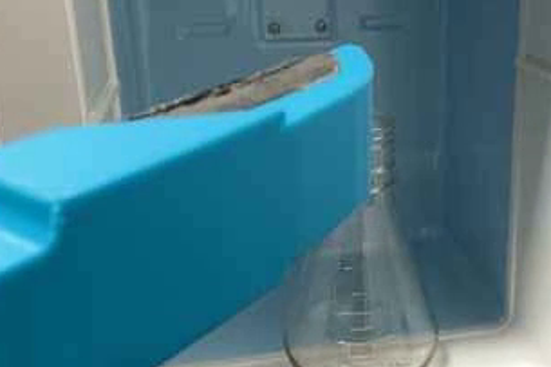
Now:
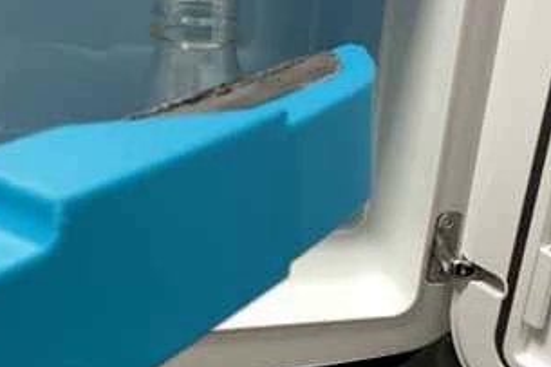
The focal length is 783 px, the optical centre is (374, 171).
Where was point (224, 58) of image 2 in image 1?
[384, 201]
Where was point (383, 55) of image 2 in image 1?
[516, 172]
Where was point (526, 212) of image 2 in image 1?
out of view
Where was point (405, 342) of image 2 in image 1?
out of view
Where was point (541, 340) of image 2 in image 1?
out of view
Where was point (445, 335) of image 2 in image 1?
out of view
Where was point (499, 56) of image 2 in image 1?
out of view
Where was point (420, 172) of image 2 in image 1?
out of view
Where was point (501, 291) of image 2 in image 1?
out of view
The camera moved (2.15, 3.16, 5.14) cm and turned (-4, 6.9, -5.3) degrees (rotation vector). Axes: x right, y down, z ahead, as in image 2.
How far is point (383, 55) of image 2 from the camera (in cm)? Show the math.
Match in image 1: (516, 172)
Lens distortion: small
Without the rotation = (516, 172) rotated by (4, -6.9, 5.3) degrees = (422, 126)
Shift in y = 126 - 55 = 71 px
Pixels from centre = 126 - 171 = -45 px
Depth = (focal length · move down - pixels from centre · move ahead) / shift = (783 · 3.16 - (-45) · 5.14) / 71 = (2474.28 - (-231.3)) / 71 = 2705.58 / 71 = 38.1 cm
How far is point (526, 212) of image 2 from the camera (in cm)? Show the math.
Match in image 1: out of view, so can't triangulate
Depth by eye ≈ 30.3 cm
